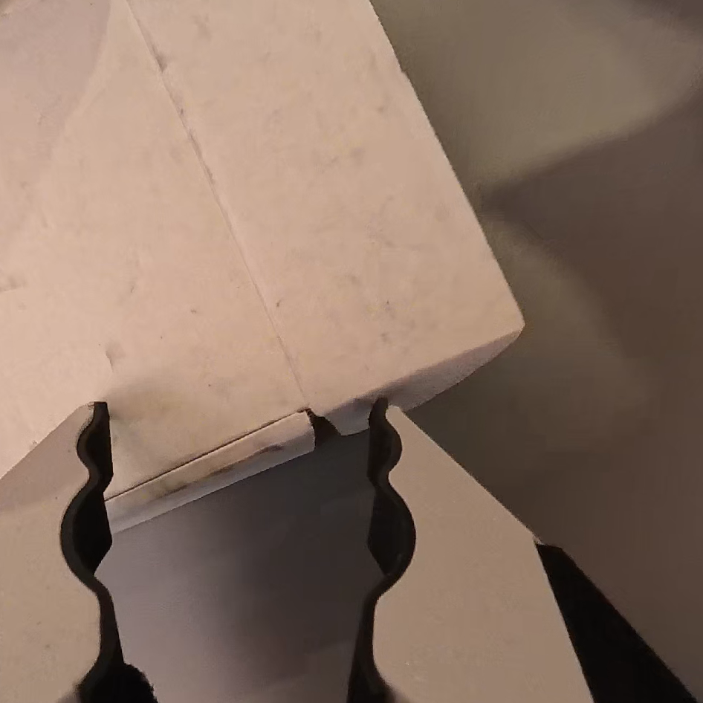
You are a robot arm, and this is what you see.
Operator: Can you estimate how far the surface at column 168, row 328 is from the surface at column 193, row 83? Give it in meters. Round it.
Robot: 0.06m
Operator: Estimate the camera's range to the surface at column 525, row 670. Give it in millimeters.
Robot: 70mm
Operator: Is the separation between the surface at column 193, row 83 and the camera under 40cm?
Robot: yes
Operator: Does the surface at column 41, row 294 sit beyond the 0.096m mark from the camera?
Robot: yes
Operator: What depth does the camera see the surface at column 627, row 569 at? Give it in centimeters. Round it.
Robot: 19cm
